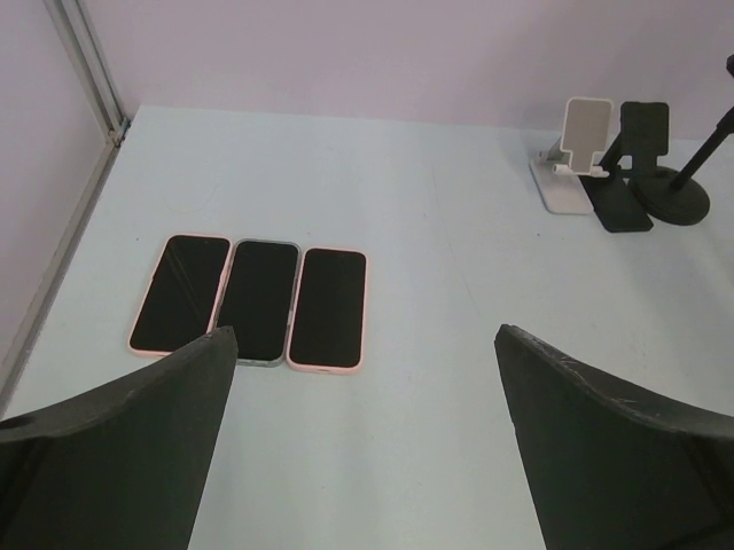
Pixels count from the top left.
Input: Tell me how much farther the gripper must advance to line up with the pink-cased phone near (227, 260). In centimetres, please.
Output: Approx. 25 cm.
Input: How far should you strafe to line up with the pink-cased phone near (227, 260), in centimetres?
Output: Left by 15 cm.
